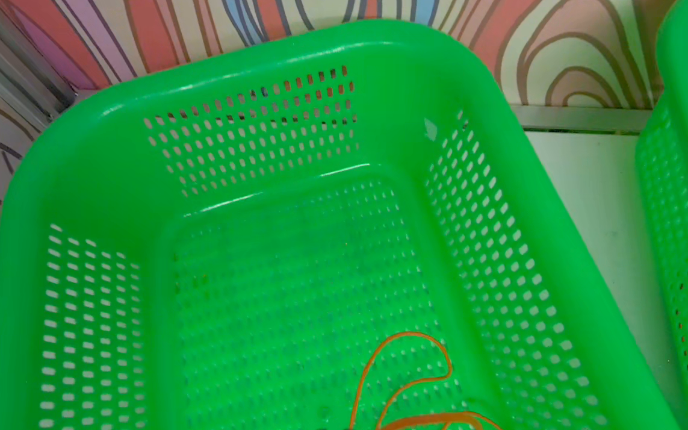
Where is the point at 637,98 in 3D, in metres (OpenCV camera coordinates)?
(0.233, -0.086, 0.334)

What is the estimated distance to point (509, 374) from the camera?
22.1 cm

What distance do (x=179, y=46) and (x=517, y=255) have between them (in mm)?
295

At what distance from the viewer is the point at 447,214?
0.261m

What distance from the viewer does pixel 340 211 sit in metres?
0.294

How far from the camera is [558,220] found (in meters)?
0.184

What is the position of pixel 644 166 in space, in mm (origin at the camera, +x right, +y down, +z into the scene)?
(203, -30, 282)

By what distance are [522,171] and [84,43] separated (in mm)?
349

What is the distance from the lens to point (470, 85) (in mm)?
223

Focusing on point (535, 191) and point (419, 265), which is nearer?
point (535, 191)

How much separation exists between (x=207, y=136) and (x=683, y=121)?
0.261 meters

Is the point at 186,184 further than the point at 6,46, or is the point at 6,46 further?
the point at 6,46

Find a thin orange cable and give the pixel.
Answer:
(415, 421)

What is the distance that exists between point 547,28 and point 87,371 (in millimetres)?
355

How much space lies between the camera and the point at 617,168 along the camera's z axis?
30.0cm

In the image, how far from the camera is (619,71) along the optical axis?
12.46 inches

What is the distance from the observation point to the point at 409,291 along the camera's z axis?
0.270 m

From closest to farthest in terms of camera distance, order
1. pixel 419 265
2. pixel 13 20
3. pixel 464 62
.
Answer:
pixel 464 62 → pixel 419 265 → pixel 13 20
